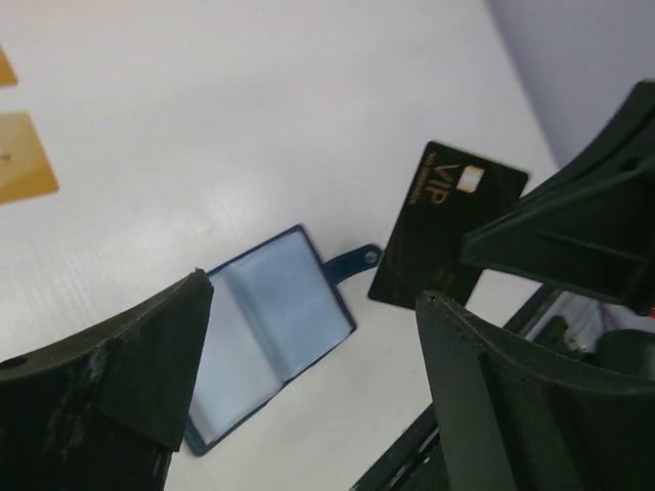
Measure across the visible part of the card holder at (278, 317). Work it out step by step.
True size ≈ 9.8 cm
Edge pixels: (218, 268), (303, 370)
Size in the image = √((303 − 218)² + (370 − 268)²) = 133 px
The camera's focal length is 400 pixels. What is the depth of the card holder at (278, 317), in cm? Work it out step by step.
Depth = focal length × true size ÷ size in the image = 400 × 9.8 ÷ 133 = 29.5 cm
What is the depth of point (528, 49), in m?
0.61
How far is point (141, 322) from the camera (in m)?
0.10
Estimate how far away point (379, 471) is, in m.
0.33
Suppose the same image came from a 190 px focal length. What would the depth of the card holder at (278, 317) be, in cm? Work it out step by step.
Depth = focal length × true size ÷ size in the image = 190 × 9.8 ÷ 133 = 14.0 cm
